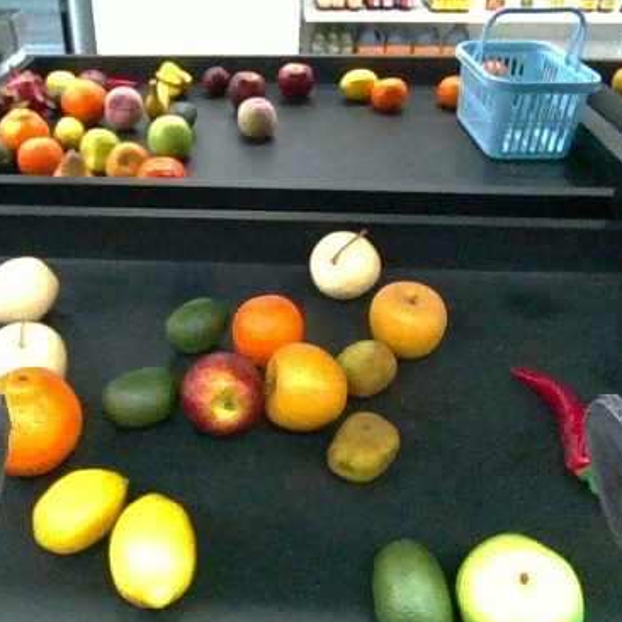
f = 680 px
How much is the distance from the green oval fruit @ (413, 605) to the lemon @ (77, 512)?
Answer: It's about 267 millimetres.
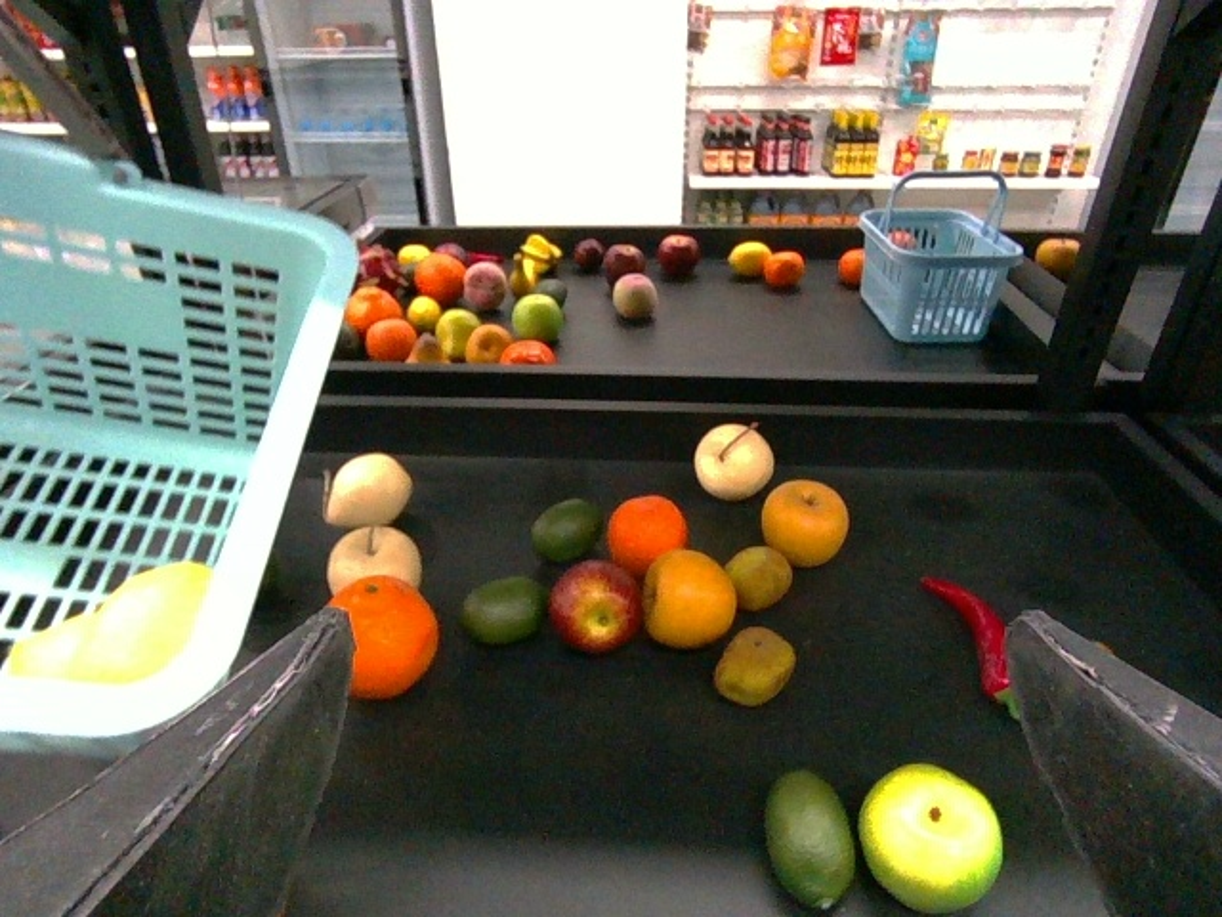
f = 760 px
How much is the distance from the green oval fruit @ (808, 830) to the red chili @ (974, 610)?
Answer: It's about 308 millimetres.
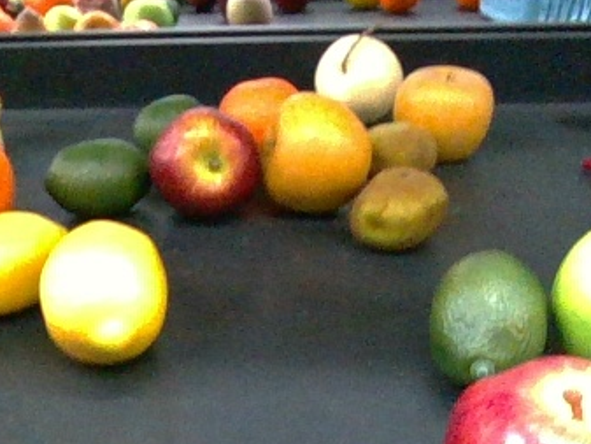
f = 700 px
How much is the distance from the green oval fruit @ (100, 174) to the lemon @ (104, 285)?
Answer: It's about 176 millimetres.
